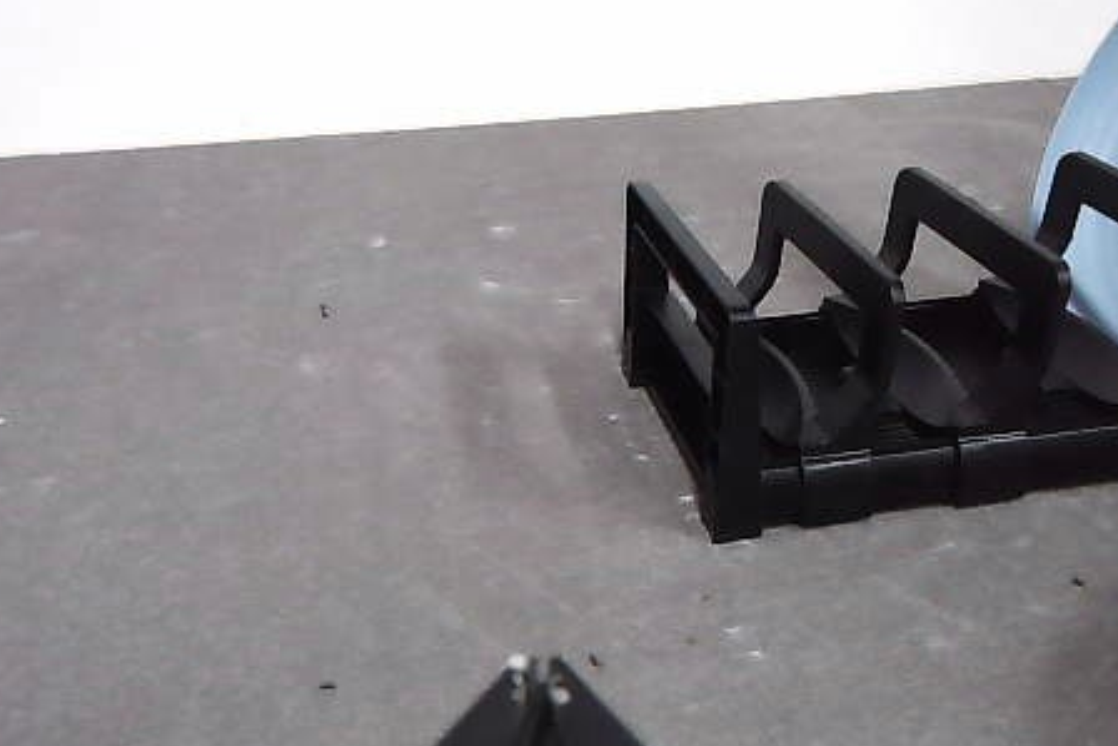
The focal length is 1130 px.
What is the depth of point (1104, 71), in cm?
45.8
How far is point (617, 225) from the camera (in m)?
0.586
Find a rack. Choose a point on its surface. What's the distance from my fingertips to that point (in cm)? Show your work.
Where the fingertips would meet: at (538, 697), depth ≈ 13.3 cm
Rack: at (877, 402), depth ≈ 35.1 cm
Forward = object depth - fingertip depth = 35.1 - 13.3 = 21.8 cm
Right of the fingertips ≈ 10.5 cm
Down from the fingertips ≈ -4.7 cm
Straight-line distance = √(forward² + right² + down²) = √(21.8² + 10.5² + (-4.7)²) = 24.6 cm
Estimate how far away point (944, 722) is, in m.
0.287
